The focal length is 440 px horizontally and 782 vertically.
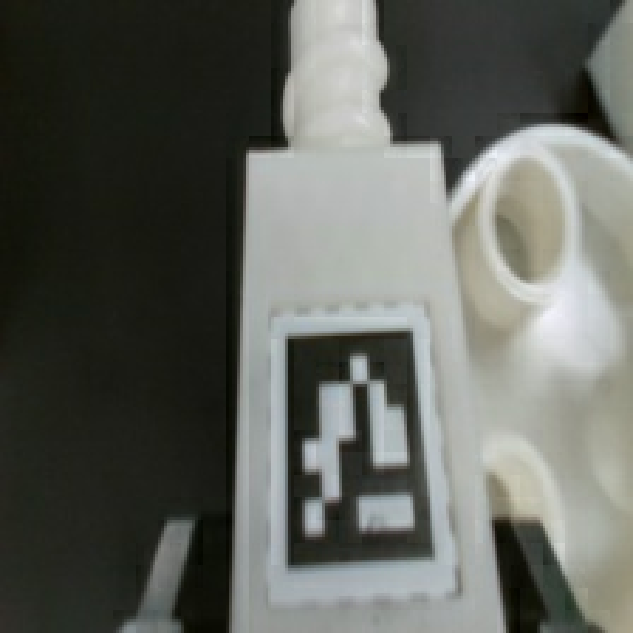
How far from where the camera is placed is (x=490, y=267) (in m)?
0.163

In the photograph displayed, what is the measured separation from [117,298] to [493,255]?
5.53 inches

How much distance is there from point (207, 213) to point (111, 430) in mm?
58

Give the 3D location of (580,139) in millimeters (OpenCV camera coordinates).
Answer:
(95, -35, 163)

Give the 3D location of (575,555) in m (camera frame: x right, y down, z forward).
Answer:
(0.092, 0.050, 0.162)

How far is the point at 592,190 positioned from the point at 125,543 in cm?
18.7

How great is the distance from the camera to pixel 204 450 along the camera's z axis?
164 mm

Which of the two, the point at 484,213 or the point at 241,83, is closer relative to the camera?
the point at 484,213

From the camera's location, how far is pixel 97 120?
0.181m

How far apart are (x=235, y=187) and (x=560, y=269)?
12.2 cm

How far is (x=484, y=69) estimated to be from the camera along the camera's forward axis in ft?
0.619

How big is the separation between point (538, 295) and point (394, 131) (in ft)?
0.215

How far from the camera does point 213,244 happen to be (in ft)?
0.573

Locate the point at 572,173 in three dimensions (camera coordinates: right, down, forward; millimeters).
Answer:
(94, -29, 168)

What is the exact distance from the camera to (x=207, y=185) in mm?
178

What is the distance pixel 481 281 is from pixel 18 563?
17.7cm

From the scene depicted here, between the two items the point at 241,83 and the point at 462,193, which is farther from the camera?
the point at 241,83

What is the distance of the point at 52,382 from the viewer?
0.166 metres

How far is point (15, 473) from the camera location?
16.2cm

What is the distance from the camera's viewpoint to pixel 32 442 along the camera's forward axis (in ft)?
0.536
